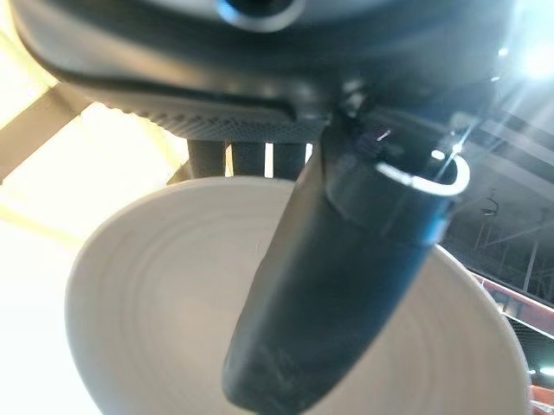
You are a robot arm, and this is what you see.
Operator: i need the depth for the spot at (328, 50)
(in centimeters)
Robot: About 4.5 cm.
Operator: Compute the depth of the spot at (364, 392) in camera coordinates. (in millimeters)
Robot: About 136 mm.
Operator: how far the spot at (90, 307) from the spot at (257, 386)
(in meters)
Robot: About 0.094 m.
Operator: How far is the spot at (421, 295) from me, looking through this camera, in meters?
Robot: About 0.105 m.
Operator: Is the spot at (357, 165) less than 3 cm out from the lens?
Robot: No.
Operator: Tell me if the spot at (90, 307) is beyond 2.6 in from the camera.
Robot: Yes.
